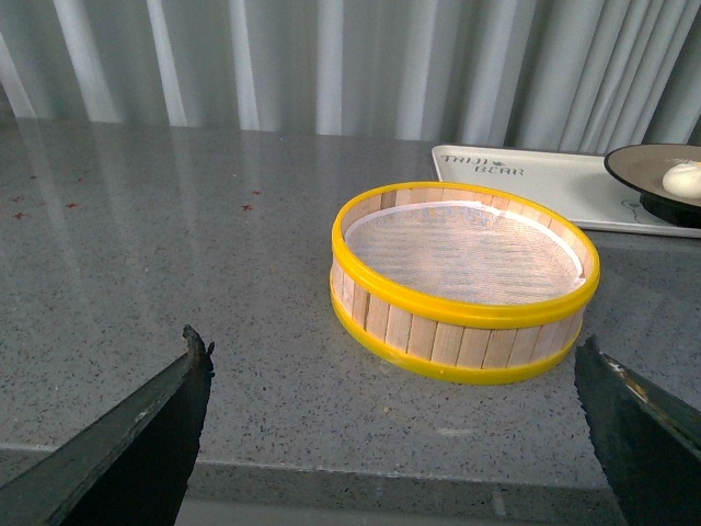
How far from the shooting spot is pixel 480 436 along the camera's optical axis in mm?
276

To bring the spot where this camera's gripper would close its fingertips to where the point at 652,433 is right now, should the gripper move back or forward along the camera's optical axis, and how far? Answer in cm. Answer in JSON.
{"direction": "back", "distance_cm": 2.5}

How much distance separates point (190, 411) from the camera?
86 mm

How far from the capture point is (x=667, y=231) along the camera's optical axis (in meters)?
0.529

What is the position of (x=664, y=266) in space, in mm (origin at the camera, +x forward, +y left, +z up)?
(469, -341, 3)

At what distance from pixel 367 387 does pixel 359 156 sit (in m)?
0.502

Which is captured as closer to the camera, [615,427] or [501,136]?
[615,427]

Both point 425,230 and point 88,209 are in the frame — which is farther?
point 88,209

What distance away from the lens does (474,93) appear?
760 millimetres

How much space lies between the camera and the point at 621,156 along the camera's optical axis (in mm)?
621

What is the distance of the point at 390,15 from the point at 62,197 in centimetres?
56.3

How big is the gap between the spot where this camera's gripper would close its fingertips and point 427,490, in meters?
0.190

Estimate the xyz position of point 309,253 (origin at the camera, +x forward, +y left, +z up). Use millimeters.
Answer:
(453, 42, 17)

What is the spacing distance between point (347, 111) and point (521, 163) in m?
0.317

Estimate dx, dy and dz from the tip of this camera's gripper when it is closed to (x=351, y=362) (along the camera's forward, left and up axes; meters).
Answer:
(0.224, 0.008, -0.047)

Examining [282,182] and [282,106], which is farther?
[282,106]

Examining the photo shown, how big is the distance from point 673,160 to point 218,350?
66.1 cm

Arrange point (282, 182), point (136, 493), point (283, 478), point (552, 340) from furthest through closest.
point (282, 182) → point (552, 340) → point (283, 478) → point (136, 493)

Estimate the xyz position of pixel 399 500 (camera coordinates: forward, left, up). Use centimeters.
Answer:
(25.9, -2.9, -13.7)

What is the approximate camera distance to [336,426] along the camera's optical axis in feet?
0.909

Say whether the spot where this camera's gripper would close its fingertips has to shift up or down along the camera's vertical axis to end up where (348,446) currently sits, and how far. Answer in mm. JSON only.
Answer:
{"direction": "down", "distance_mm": 86}

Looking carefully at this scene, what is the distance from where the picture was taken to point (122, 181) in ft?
1.941

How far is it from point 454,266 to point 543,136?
0.512 m

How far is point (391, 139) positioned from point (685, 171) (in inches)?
17.80

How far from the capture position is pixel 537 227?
16.79 inches

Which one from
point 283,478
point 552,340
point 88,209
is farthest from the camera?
point 88,209

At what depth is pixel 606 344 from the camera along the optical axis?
0.358m
